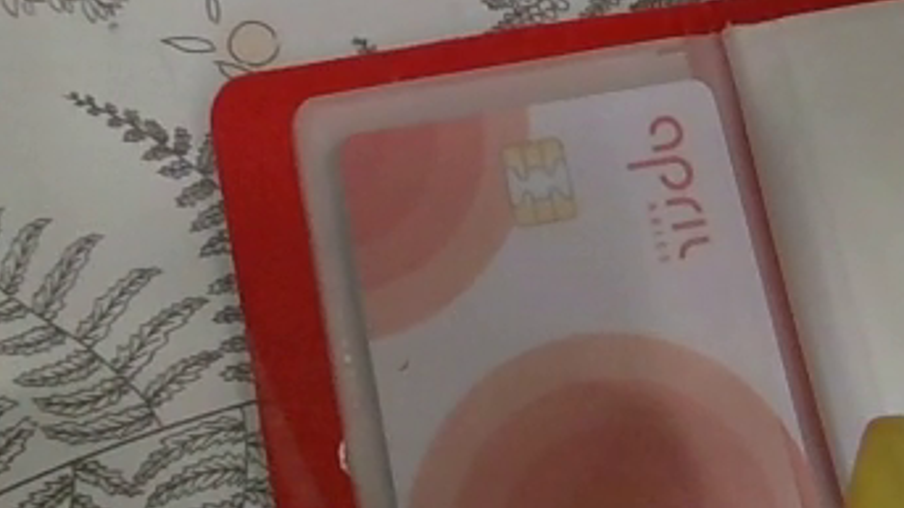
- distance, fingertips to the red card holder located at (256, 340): 4.7 cm
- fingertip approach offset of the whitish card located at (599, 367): 3.8 cm
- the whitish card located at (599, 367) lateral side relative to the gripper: right
